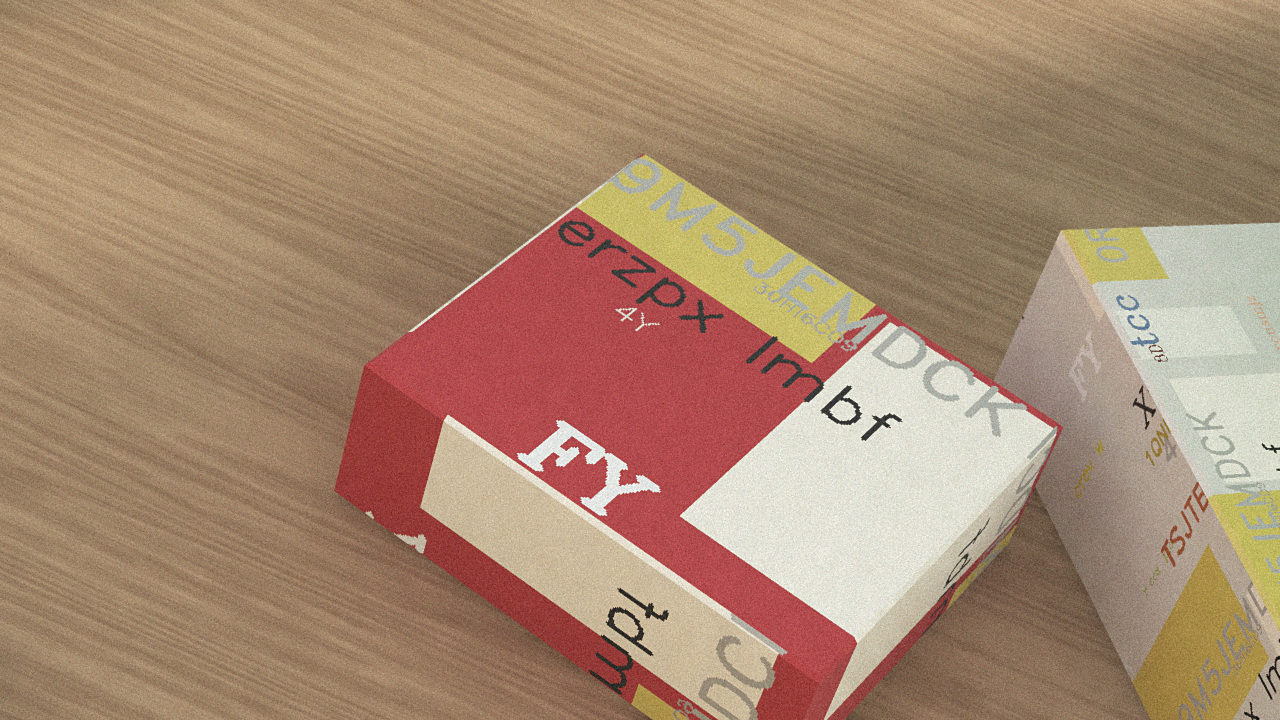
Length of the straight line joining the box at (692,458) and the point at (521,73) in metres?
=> 0.128 m
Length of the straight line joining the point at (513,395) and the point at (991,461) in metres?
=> 0.076 m
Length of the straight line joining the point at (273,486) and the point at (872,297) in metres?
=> 0.122 m
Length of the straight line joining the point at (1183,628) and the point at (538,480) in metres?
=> 0.105 m
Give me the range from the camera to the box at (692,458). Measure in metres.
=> 0.450 m
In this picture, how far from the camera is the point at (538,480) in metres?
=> 0.439 m
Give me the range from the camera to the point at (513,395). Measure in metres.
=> 0.450 m
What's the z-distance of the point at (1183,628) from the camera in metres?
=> 0.463 m
